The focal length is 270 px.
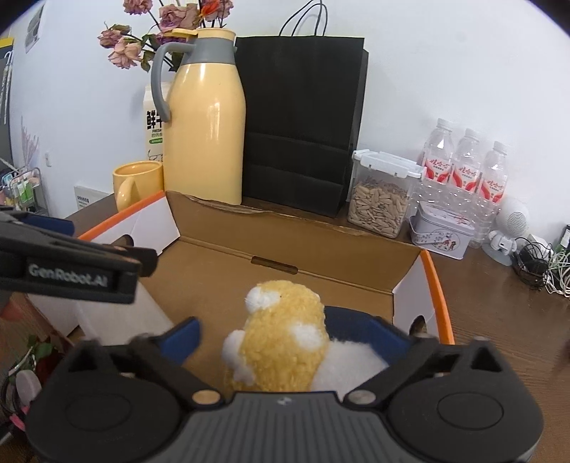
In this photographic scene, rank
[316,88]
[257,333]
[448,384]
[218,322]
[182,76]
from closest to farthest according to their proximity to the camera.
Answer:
[448,384] → [257,333] → [218,322] → [182,76] → [316,88]

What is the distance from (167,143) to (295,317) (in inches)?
14.65

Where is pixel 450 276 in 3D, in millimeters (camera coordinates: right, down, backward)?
(256, 29, -354)

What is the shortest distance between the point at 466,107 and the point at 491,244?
29.1 cm

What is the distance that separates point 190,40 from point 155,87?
10.1 centimetres

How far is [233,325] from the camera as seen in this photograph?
0.24m

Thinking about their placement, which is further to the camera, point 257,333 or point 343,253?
point 343,253

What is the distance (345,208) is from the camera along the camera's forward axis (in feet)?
1.64

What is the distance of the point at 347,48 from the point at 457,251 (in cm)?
39.0

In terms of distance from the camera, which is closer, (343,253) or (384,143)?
(343,253)

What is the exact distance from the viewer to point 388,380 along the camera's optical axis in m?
0.06

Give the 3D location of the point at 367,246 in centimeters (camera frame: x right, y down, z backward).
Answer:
(8.9, -1.2, -27.9)

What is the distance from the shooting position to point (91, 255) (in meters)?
0.08

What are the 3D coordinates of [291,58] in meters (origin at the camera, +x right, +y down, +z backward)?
(0.011, -0.348, -0.369)

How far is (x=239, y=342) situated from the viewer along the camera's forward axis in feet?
0.40

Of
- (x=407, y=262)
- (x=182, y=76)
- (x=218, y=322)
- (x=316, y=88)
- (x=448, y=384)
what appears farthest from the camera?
(x=316, y=88)

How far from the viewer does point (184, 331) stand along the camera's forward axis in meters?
0.11

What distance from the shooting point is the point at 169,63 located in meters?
0.40

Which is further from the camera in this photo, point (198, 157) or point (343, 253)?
point (198, 157)

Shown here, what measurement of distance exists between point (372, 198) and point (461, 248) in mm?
187

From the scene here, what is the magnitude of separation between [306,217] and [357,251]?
0.20 meters

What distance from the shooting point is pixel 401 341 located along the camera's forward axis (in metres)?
0.10

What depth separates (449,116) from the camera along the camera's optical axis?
1.299ft
